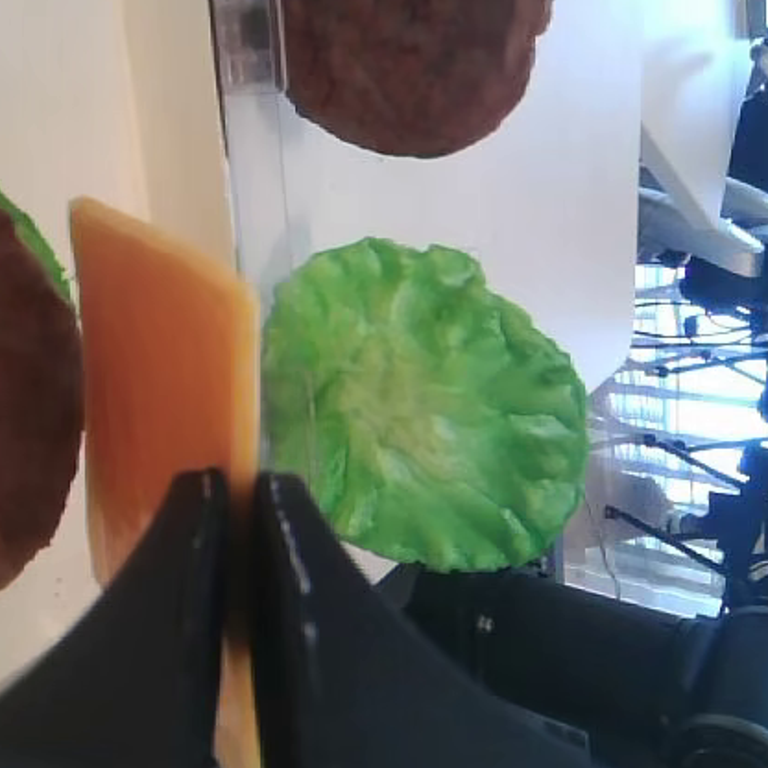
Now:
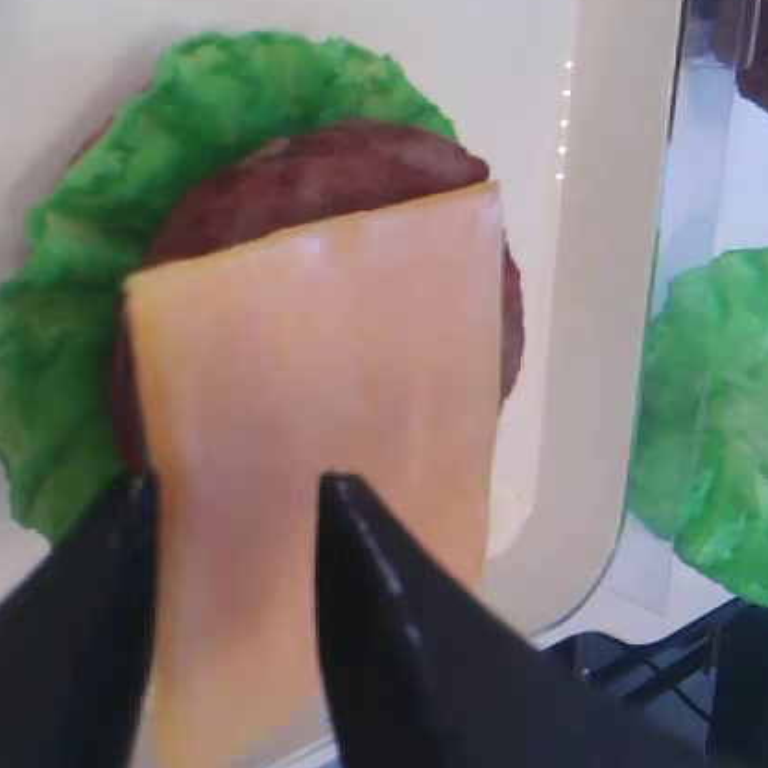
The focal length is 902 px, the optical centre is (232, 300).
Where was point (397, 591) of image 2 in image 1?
on the gripper
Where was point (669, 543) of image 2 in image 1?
hidden
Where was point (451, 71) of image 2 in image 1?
[2, 120]
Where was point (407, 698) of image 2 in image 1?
on the gripper
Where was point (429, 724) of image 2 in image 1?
on the gripper
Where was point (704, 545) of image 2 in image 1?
[350, 518]
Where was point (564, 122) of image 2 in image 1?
[137, 156]
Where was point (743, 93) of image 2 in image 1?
[299, 112]
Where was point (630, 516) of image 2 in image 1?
hidden
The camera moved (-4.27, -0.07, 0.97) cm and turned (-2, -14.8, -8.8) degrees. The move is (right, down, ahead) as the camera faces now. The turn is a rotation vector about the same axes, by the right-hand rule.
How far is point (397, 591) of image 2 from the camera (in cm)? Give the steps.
Same point in image 1: it moves with the camera, so can't triangulate
Depth by eye ≈ 8.6 cm
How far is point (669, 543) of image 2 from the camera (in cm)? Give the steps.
Same point in image 1: hidden, so can't triangulate
Depth by eye ≈ 29.4 cm
